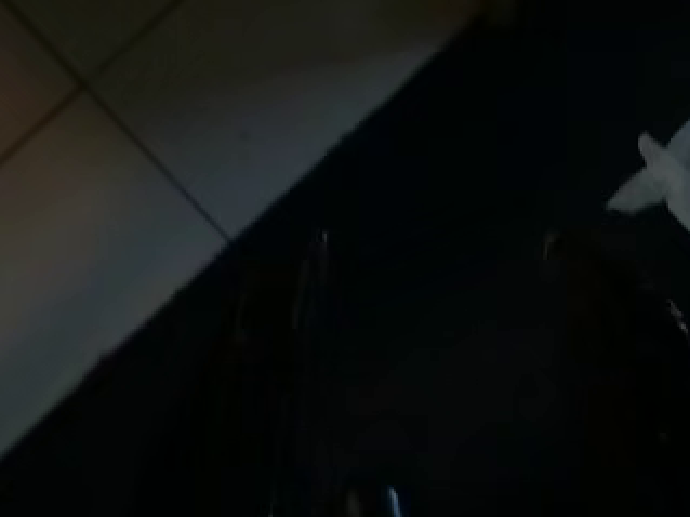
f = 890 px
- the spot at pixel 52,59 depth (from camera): 29.1 inches
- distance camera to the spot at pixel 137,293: 28.7 inches
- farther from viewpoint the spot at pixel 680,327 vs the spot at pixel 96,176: the spot at pixel 96,176
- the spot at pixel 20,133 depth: 29.1 inches
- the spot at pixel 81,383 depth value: 28.5 inches
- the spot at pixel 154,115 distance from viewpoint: 28.9 inches
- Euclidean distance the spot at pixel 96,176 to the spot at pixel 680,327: 27.3 inches
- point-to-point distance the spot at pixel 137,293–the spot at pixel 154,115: 5.8 inches
